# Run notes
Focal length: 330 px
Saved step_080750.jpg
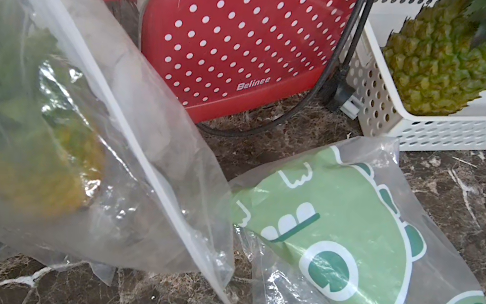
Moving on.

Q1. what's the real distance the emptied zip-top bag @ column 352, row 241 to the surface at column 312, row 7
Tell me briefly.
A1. It comes to 204 mm.

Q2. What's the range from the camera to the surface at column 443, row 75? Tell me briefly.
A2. About 391 mm.

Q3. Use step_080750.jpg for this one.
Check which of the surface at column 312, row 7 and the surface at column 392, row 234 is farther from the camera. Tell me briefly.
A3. My answer is the surface at column 312, row 7.

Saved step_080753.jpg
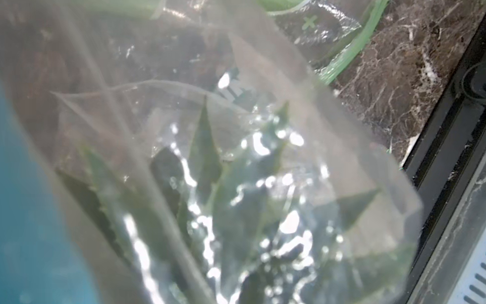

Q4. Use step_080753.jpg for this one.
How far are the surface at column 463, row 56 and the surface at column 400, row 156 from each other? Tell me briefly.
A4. Around 115 mm.

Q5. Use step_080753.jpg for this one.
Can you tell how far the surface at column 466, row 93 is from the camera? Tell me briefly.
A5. Estimated at 355 mm.

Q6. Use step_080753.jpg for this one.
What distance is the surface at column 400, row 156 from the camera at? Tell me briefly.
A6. Around 343 mm.

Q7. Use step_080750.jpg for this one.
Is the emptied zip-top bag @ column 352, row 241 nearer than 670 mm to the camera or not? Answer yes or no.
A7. yes

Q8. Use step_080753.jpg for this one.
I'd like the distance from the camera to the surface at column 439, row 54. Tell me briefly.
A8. 360 mm from the camera.

